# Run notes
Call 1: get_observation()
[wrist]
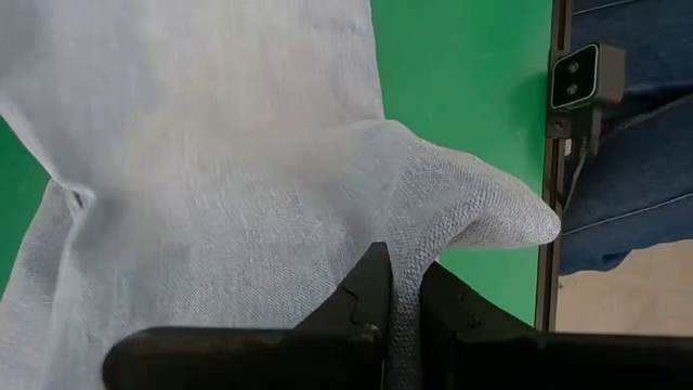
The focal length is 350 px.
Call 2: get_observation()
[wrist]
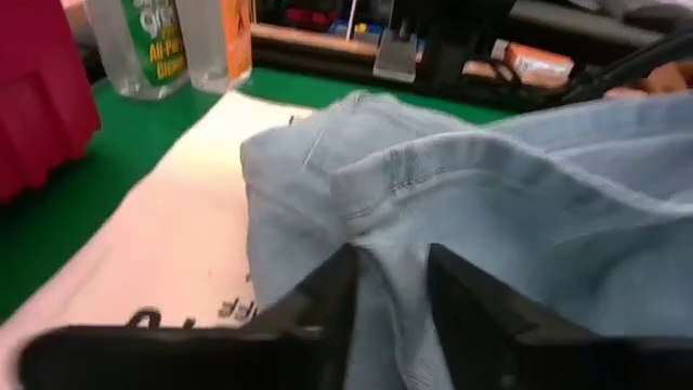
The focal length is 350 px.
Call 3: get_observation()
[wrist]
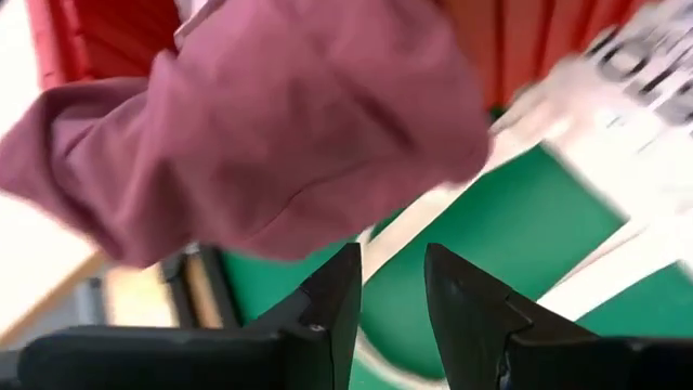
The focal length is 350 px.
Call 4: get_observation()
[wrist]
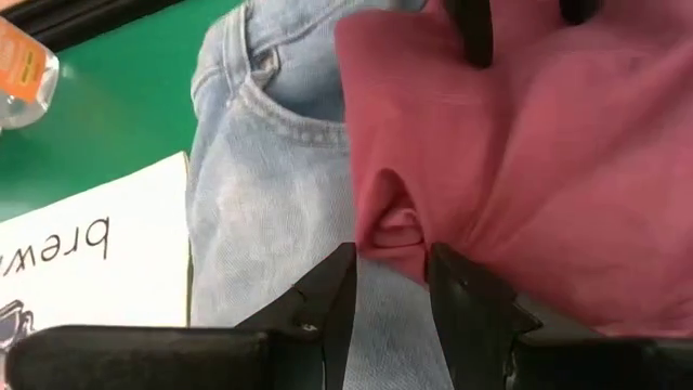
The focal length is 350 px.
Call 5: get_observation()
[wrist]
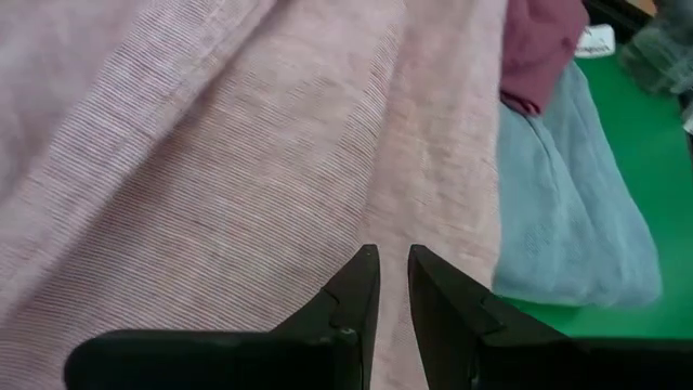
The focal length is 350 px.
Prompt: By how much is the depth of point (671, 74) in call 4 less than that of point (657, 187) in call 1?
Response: 29.7 centimeters

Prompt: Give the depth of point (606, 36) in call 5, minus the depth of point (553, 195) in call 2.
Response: 14.9 centimeters

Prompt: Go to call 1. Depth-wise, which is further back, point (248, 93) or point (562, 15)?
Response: point (562, 15)

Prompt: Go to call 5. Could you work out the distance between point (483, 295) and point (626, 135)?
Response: 34.1 centimeters

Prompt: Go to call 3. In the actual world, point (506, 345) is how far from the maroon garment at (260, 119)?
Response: 9.3 centimeters

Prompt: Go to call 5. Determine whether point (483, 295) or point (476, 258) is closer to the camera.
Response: point (483, 295)

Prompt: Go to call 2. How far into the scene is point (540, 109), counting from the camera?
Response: 41.4 centimeters

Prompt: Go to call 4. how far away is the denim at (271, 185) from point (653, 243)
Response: 12.2 centimeters

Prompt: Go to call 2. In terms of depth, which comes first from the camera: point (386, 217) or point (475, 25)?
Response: point (386, 217)

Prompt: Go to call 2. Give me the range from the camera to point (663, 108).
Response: 14.9 centimeters

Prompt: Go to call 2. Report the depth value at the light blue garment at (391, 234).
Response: 11.8 centimeters

